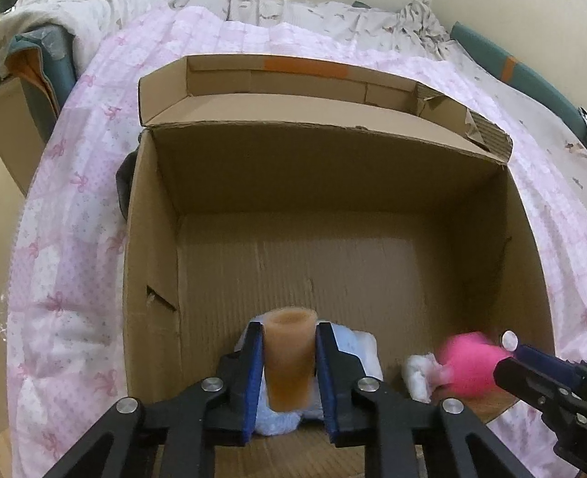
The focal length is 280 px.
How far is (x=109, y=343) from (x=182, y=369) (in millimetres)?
74

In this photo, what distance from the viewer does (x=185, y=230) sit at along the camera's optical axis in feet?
0.72

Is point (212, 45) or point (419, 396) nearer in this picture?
point (419, 396)

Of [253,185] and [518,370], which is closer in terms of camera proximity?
[518,370]

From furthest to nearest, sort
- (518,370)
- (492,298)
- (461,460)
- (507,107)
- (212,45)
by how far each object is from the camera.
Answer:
(507,107)
(212,45)
(492,298)
(518,370)
(461,460)

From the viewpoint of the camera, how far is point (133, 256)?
111 millimetres

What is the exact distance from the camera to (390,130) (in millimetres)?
167

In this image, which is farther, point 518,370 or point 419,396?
point 419,396

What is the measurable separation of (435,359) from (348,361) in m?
0.17

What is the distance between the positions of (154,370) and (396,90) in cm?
38.1

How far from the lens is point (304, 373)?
11.1cm

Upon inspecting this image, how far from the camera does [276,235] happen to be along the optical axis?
0.23 meters

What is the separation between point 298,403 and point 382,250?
0.17 m

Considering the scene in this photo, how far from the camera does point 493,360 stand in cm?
15.5

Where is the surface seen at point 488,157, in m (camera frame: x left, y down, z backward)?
(-0.162, -0.070, -0.188)

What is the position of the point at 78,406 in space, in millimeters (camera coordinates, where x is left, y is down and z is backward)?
(161, 122, -137)

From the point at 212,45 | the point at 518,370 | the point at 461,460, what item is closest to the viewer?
the point at 461,460

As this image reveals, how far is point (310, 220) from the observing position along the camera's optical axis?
0.25m

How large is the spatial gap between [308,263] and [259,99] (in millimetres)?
150

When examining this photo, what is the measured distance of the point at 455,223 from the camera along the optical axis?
26.8 cm

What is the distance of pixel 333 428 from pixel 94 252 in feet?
0.83

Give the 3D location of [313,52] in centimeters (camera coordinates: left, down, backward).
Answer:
(-4.6, -41.2, -52.9)

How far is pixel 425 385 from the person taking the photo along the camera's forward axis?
0.18 meters
